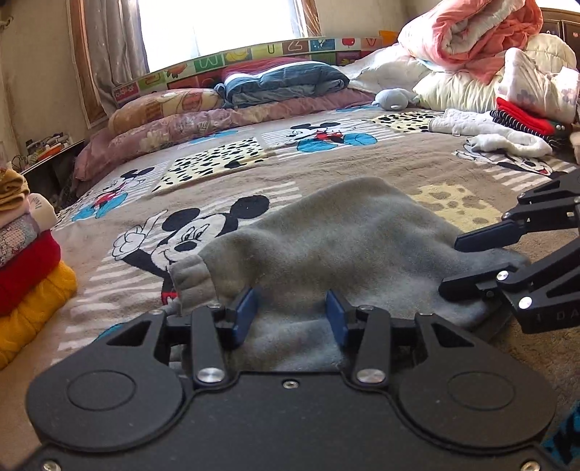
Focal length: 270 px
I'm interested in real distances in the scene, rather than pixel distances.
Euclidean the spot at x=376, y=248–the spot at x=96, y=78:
1728 millimetres
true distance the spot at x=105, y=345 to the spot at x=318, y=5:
1877 millimetres
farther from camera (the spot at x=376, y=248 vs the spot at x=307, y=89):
the spot at x=307, y=89
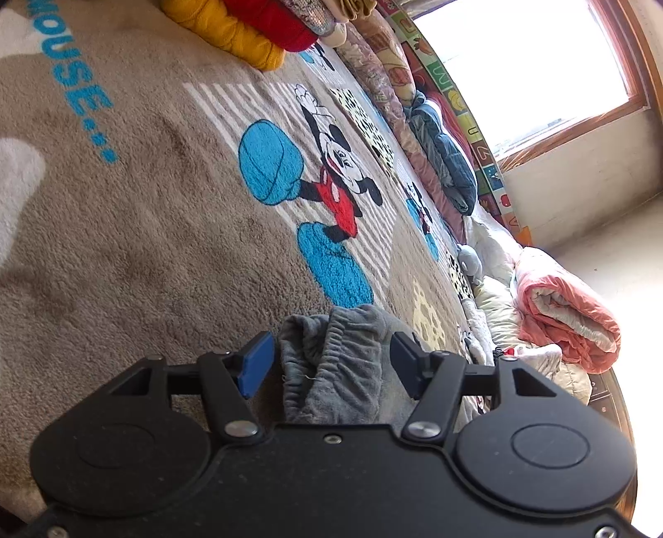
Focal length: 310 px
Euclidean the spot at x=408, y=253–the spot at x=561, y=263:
1831 millimetres
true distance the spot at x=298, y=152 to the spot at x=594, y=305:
1216 millimetres
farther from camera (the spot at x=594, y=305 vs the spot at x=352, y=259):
the spot at x=594, y=305
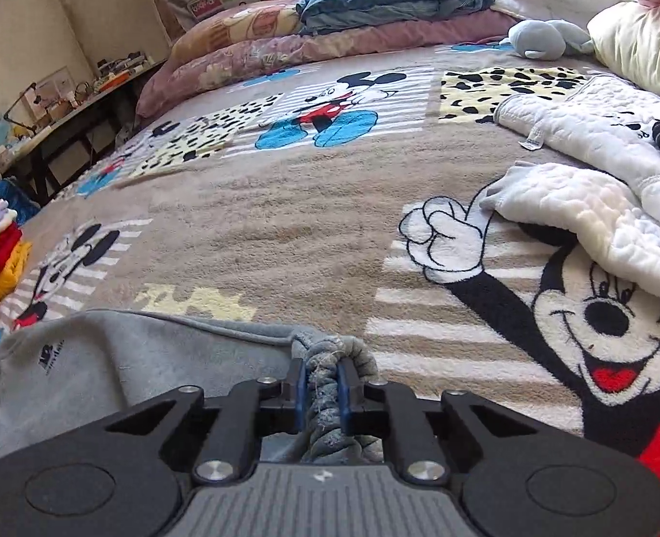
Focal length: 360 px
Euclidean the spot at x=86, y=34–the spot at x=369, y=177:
2348 millimetres
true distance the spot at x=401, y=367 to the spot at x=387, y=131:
311 millimetres
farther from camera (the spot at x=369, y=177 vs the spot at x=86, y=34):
the spot at x=86, y=34
